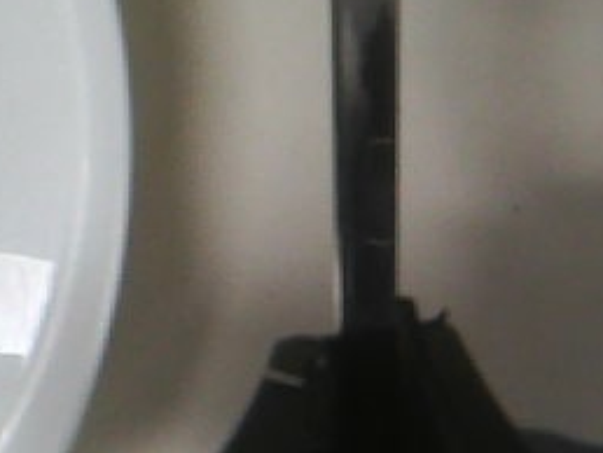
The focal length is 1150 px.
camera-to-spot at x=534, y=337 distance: 159 millimetres.
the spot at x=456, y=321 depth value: 159 millimetres.
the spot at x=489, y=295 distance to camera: 159 millimetres.
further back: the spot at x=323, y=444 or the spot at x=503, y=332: The spot at x=503, y=332.
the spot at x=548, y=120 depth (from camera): 155 millimetres.
